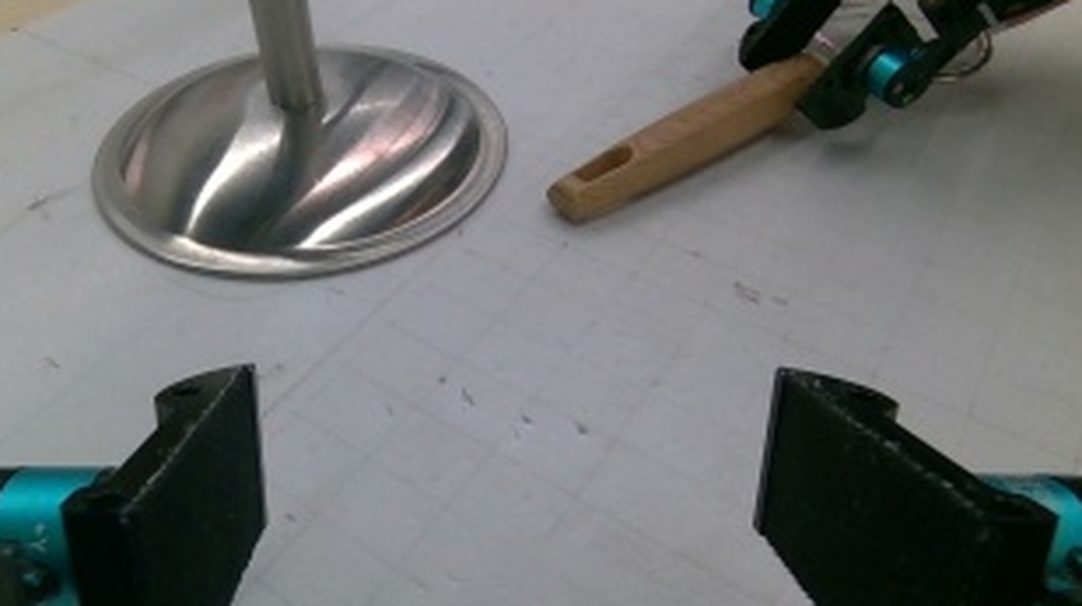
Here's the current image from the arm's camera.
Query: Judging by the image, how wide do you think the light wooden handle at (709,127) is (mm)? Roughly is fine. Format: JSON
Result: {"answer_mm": 21}
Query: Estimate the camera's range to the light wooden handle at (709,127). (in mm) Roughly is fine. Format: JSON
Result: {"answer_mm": 262}
